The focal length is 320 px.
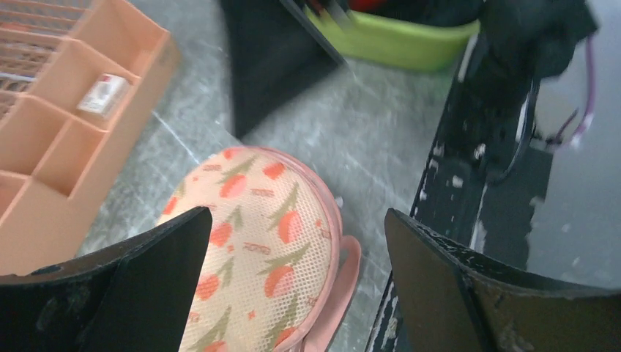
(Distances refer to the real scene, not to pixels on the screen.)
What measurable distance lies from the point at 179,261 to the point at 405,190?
0.273 metres

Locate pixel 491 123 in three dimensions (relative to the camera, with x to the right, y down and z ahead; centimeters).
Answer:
(21.0, -6.3, 36.1)

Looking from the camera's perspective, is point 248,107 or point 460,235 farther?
point 460,235

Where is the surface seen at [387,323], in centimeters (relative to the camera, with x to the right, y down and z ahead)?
(7.0, 13.2, 28.4)

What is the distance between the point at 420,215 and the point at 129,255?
292mm

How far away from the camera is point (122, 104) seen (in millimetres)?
357

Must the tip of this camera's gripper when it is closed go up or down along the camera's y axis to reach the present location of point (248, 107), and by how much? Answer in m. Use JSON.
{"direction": "up", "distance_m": 0.057}

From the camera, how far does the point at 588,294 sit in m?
0.042

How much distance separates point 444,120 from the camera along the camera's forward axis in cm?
37.9

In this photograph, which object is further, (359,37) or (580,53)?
(580,53)

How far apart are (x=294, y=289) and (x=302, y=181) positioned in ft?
0.304

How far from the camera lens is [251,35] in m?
0.154

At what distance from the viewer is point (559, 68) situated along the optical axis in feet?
0.915

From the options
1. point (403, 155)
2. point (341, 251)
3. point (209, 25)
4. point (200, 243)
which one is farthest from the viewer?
point (209, 25)

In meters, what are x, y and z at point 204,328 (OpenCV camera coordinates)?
(-0.080, 0.115, 0.240)

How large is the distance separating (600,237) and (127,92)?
0.536 meters

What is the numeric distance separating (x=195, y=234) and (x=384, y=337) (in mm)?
221

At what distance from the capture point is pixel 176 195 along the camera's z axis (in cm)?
31.7

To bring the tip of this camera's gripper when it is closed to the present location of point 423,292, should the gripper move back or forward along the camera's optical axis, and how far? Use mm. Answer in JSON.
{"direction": "back", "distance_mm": 49}

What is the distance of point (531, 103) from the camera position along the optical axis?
0.339m

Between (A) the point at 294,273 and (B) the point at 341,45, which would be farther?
(B) the point at 341,45

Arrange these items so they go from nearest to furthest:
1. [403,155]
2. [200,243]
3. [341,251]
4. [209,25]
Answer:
[200,243] → [341,251] → [403,155] → [209,25]

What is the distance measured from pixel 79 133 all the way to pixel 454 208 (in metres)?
0.402

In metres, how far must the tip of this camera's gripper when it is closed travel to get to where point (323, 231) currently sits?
0.123

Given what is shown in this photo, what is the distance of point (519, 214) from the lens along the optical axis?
320mm

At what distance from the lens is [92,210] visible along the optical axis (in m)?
0.337

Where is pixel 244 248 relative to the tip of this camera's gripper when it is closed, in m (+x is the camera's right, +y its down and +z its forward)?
(-0.049, 0.042, 0.116)
